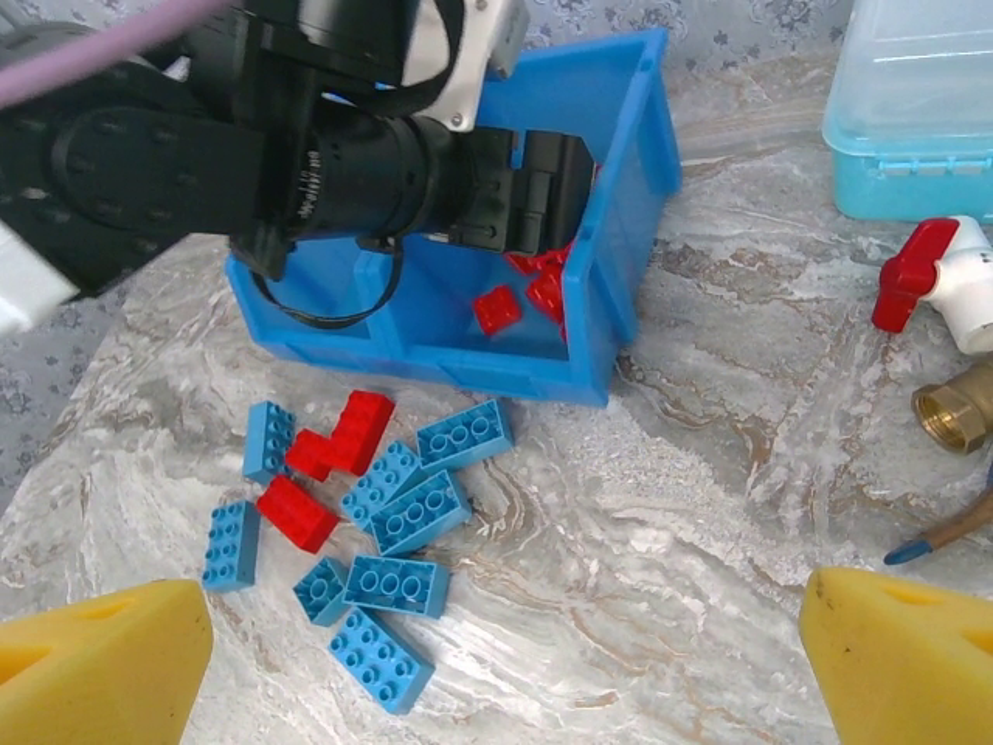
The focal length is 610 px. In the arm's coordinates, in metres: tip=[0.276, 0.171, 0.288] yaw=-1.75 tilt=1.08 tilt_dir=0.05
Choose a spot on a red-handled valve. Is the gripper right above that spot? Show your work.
Red-handled valve: at (908, 278)
Where the gripper would land: (721, 720)
Offset right in the image ≈ 0.149 m
Offset up in the image ≈ 0.201 m
Image right, in the arm's axes = (cos(yaw), sin(yaw)) = (cos(-1.75), sin(-1.75)) = (-0.178, -0.984)
Image up, in the arm's axes = (-sin(yaw), cos(yaw)) = (0.984, -0.178)
Move = offset right * image right + offset up * image up = 0.149 * (-0.178, -0.984) + 0.201 * (0.984, -0.178) = (0.171, -0.182) m
Goal = tip + move = (0.276, 0.171) + (0.171, -0.182) = (0.447, -0.011) m
Length of the move = sqrt(0.171^2 + (-0.182)^2) = 0.250 m
Lined up (within 0.02 m)? 0.250 >= 0.02, so no
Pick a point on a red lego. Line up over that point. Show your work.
Red lego: at (301, 519)
Where the gripper would land: (721, 720)
Offset right in the image ≈ -0.263 m
Offset up in the image ≈ 0.139 m
Image right, in the arm's axes = (cos(yaw), sin(yaw)) = (cos(-1.75), sin(-1.75)) = (-0.178, -0.984)
Image up, in the arm's axes = (-sin(yaw), cos(yaw)) = (0.984, -0.178)
Move = offset right * image right + offset up * image up = -0.263 * (-0.178, -0.984) + 0.139 * (0.984, -0.178) = (0.184, 0.234) m
Goal = tip + move = (0.276, 0.171) + (0.184, 0.234) = (0.460, 0.405) m
Length of the move = sqrt(0.184^2 + 0.234^2) = 0.298 m
Lined up before the move (within 0.02 m)? 0.298 >= 0.02, so no
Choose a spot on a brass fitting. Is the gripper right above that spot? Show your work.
Brass fitting: at (953, 412)
Where the gripper would land: (721, 720)
Offset right in the image ≈ 0.142 m
Offset up in the image ≈ 0.123 m
Image right, in the arm's axes = (cos(yaw), sin(yaw)) = (cos(-1.75), sin(-1.75)) = (-0.178, -0.984)
Image up, in the arm's axes = (-sin(yaw), cos(yaw)) = (0.984, -0.178)
Move = offset right * image right + offset up * image up = 0.142 * (-0.178, -0.984) + 0.123 * (0.984, -0.178) = (0.096, -0.162) m
Goal = tip + move = (0.276, 0.171) + (0.096, -0.162) = (0.372, 0.009) m
Length of the move = sqrt(0.096^2 + (-0.162)^2) = 0.188 m
Lined up (within 0.02 m)? 0.188 >= 0.02, so no
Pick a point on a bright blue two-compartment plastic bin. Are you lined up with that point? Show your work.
Bright blue two-compartment plastic bin: at (598, 92)
Where the gripper would land: (721, 720)
Offset right in the image ≈ 0.011 m (measured in the arm's xy plane; from this camera angle, the point appears left of the landing spot)
Offset up in the image ≈ 0.383 m
Image right, in the arm's axes = (cos(yaw), sin(yaw)) = (cos(-1.75), sin(-1.75)) = (-0.178, -0.984)
Image up, in the arm's axes = (-sin(yaw), cos(yaw)) = (0.984, -0.178)
Move = offset right * image right + offset up * image up = 0.011 * (-0.178, -0.984) + 0.383 * (0.984, -0.178) = (0.375, -0.079) m
Goal = tip + move = (0.276, 0.171) + (0.375, -0.079) = (0.651, 0.092) m
Length of the move = sqrt(0.375^2 + (-0.079)^2) = 0.383 m
Lined up (within 0.02 m)? 0.383 >= 0.02, so no
